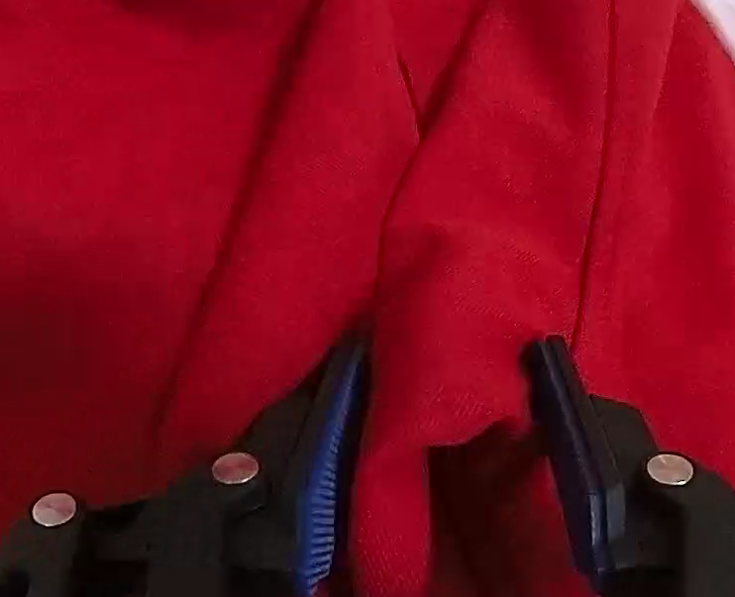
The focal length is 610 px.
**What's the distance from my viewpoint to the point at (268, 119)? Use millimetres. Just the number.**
141

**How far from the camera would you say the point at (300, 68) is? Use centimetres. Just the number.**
14.0

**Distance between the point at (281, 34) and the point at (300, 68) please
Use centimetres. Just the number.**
1.4

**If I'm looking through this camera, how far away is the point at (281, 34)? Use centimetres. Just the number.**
14.5

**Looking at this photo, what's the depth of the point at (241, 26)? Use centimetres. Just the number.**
14.2

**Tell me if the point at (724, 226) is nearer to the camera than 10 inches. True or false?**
True

